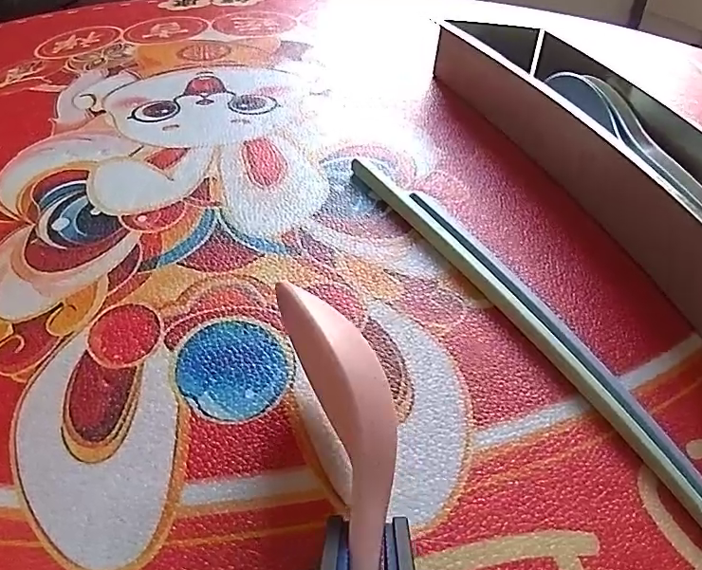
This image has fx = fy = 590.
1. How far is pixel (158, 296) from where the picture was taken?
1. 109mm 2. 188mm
2. 188mm
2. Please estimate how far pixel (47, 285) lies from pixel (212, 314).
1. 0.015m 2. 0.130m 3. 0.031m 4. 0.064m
4. 0.064m
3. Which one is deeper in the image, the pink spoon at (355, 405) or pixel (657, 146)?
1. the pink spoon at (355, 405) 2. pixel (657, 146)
2. pixel (657, 146)
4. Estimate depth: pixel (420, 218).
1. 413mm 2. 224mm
2. 224mm
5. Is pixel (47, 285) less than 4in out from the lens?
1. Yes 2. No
2. No
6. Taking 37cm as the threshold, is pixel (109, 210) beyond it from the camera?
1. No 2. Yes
1. No
